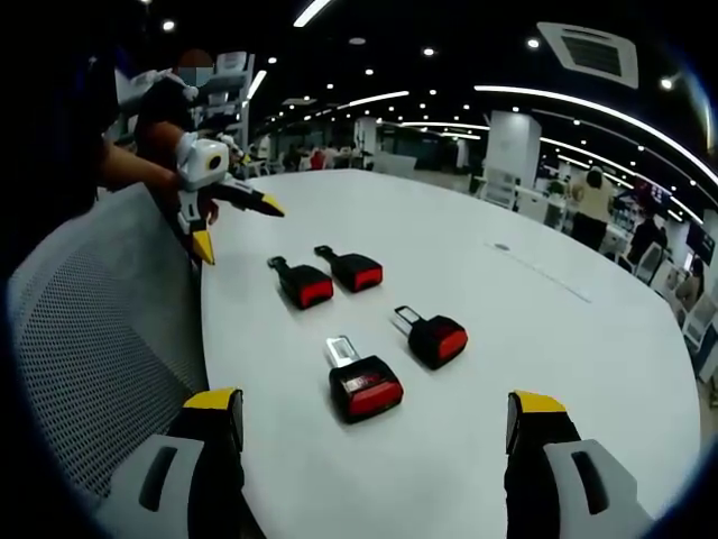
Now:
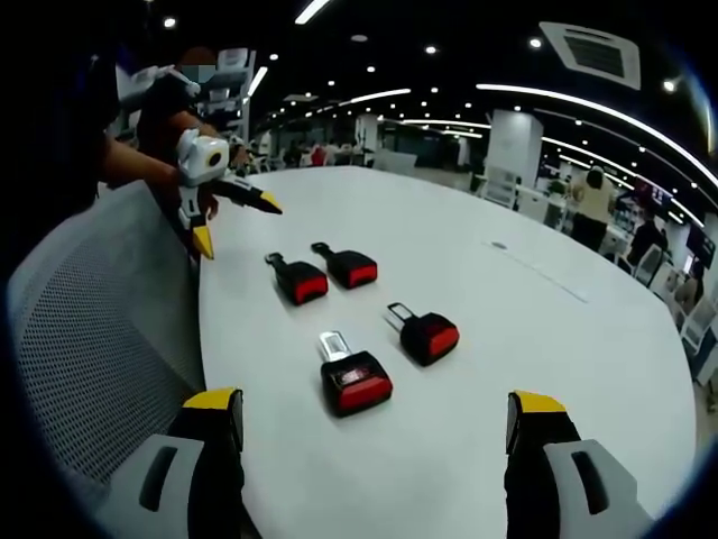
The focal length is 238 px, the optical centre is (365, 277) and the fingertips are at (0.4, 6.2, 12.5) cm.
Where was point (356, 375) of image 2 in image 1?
[366, 381]
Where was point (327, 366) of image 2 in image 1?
[335, 372]
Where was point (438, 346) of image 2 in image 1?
[446, 349]
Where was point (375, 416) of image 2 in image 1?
[385, 421]
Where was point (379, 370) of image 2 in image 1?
[390, 374]
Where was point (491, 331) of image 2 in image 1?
[497, 333]
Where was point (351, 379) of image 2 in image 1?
[361, 384]
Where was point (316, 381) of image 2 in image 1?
[325, 387]
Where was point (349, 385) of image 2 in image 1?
[359, 391]
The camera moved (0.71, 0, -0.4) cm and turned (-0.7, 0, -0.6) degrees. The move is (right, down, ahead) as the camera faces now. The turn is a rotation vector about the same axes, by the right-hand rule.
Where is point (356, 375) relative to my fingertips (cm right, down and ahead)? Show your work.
In image 1: (366, 381)
Lens distortion: small
Corrected for the turn = (366, 381) rotated by (0.7, 0, 0.6) degrees = (365, 378)
Disparity in x = 365 - 356 = 9 px, too small to triangulate
Depth by eye ≈ 18.0 cm
Right of the camera ≈ -0.8 cm
Down from the camera ≈ 7.8 cm
From the fingertips = (right, down, depth) - fingertips = (-0.8, 7.8, 18.0) - (0.4, 6.2, 12.5) = (-1.2, 1.6, 5.5) cm
Would the fingertips close on that exact spot? no
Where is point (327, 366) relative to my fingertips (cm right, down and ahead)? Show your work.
In image 1: (335, 372)
Lens distortion: small
Corrected for the turn = (335, 372) rotated by (0.7, 0, 0.6) degrees = (334, 368)
Disparity in x = 334 - 327 = 7 px, too small to triangulate
Depth by eye ≈ 18.9 cm
Right of the camera ≈ -3.3 cm
Down from the camera ≈ 7.5 cm
From the fingertips = (right, down, depth) - fingertips = (-3.3, 7.5, 18.9) - (0.4, 6.2, 12.5) = (-3.7, 1.3, 6.4) cm
Would the fingertips close on that exact spot? no
